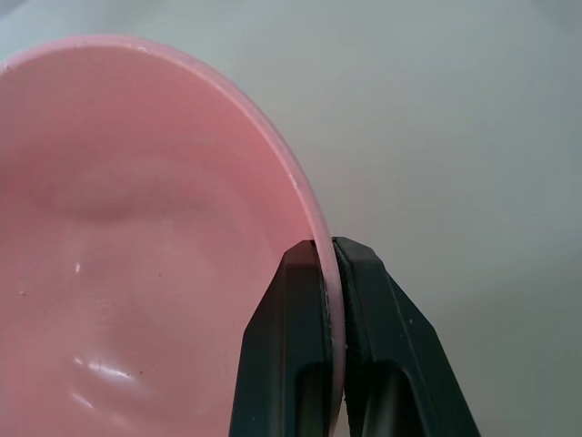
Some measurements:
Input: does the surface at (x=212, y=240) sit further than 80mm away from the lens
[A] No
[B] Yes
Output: [B] Yes
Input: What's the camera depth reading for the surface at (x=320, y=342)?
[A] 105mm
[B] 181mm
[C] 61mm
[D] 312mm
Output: [C] 61mm
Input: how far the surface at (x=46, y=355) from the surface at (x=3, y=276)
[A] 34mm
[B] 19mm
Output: [A] 34mm
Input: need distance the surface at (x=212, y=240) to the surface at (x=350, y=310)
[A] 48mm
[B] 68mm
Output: [B] 68mm
